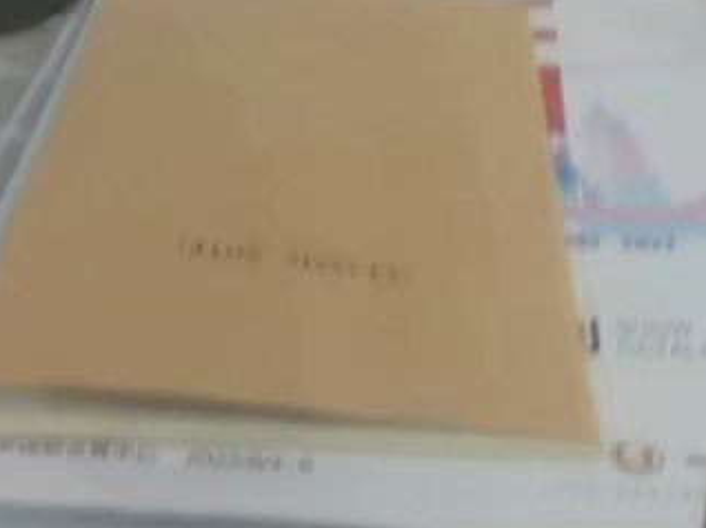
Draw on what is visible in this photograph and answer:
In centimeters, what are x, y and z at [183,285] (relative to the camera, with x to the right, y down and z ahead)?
(-3.9, 0.5, 31.2)

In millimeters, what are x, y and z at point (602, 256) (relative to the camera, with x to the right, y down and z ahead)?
(64, -2, 351)

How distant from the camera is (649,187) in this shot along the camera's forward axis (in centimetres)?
37.7

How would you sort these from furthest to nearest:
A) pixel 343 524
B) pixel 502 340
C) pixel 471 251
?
1. pixel 471 251
2. pixel 502 340
3. pixel 343 524

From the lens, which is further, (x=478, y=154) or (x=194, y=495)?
(x=478, y=154)

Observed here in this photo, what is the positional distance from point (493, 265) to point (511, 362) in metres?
0.034

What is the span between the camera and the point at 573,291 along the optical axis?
32.9 centimetres

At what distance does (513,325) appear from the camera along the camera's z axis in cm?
31.4

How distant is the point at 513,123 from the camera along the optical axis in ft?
1.263

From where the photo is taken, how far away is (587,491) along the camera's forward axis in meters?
0.285

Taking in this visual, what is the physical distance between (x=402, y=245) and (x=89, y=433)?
3.57 inches

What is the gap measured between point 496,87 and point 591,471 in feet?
0.480

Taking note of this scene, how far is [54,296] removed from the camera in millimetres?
305

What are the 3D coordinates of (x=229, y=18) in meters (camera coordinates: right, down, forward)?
(-0.038, -0.076, 0.419)

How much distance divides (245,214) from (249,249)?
0.015 meters

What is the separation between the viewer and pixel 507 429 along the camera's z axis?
11.34 inches

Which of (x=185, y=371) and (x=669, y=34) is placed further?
(x=669, y=34)

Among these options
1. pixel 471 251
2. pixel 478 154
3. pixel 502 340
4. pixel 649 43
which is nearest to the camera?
pixel 502 340

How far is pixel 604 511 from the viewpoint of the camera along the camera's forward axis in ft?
0.921

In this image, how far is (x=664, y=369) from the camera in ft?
1.039

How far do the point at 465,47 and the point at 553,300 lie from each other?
118mm

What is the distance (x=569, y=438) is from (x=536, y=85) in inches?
5.75

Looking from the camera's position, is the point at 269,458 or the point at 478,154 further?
the point at 478,154
